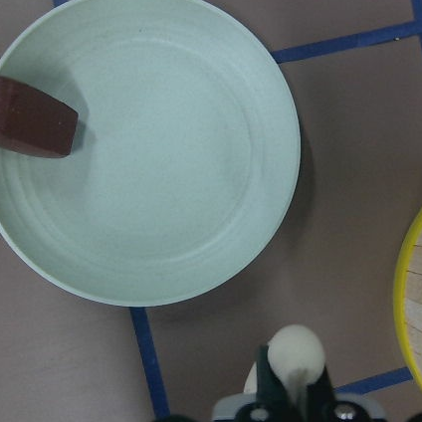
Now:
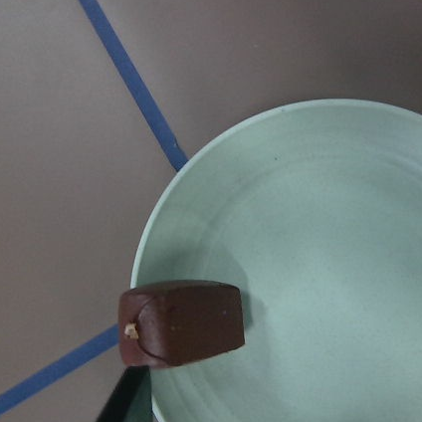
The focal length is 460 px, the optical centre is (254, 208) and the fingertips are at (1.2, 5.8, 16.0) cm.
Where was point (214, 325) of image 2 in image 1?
[48, 127]
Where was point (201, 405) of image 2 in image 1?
[21, 195]
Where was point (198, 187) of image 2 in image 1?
[70, 28]
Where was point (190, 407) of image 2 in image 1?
[11, 193]
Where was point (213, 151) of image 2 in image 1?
[89, 2]
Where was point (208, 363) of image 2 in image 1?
[36, 166]
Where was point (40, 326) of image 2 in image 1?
out of view
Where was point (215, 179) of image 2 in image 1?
[86, 27]
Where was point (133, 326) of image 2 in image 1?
out of view
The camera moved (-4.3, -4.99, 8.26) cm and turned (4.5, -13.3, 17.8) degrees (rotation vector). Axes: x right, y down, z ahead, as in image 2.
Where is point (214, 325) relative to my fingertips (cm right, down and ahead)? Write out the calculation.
Same point in image 1: (48, 127)
Lens distortion: small
With the camera's turn undone = (48, 127) rotated by (-4.5, 13.3, -17.8) degrees = (157, 214)
Parallax in y = 214 − 325 = -111 px
Pixels from centre = 214 − 208 = 6 px
Depth = (focal length × move down − pixels from centre × move ahead) ÷ parallax = (460 × (-4.99) − 6 × 8.26) ÷ (-111) = (-2295.4 − 49.56) ÷ (-111) = -2344.96 ÷ (-111) = 21.1 cm
Right of the camera = (x − centre x) × depth ÷ focal length = (214 − 254) × 21.1 ÷ 460 = -1.8 cm
Down from the camera = (y − centre y) × depth ÷ focal length = (325 − 208) × 21.1 ÷ 460 = 5.4 cm
From the fingertips = (right, down, depth) − fingertips = (-1.8, 5.4, 21.1) − (1.2, 5.8, 16.0) = (-3.0, -0.4, 5.1) cm
Would closing now pinch that exact spot? no
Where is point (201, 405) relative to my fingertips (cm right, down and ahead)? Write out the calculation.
Same point in image 1: (21, 195)
Lens distortion: small
With the camera's turn undone = (21, 195) rotated by (-4.5, 13.3, -17.8) degrees = (152, 281)
Parallax in y = 281 − 405 = -124 px
Pixels from centre = 281 − 208 = 73 px
Depth = (focal length × move down − pixels from centre × move ahead) ÷ parallax = (460 × (-4.99) − 73 × 8.26) ÷ (-124) = (-2295.4 − 602.98) ÷ (-124) = -2898.38 ÷ (-124) = 23.4 cm
Right of the camera = (x − centre x) × depth ÷ focal length = (201 − 254) × 23.4 ÷ 460 = -2.7 cm
Down from the camera = (y − centre y) × depth ÷ focal length = (405 − 208) × 23.4 ÷ 460 = 10.0 cm
From the fingertips = (right, down, depth) − fingertips = (-2.7, 10.0, 23.4) − (1.2, 5.8, 16.0) = (-3.9, 4.2, 7.4) cm
Would closing now pinch that exact spot? no
